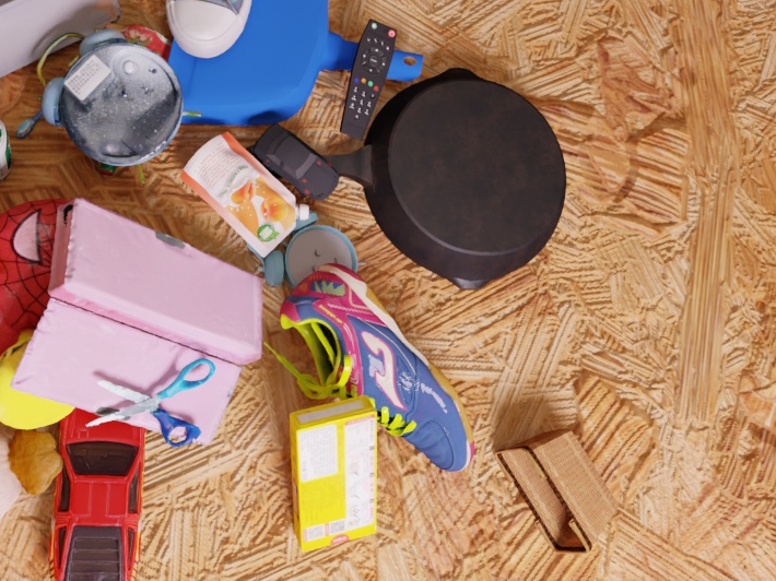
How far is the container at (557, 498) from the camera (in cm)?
97.9
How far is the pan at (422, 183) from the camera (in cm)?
104.7
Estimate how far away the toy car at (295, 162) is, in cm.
100.1
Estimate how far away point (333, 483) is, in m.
0.902
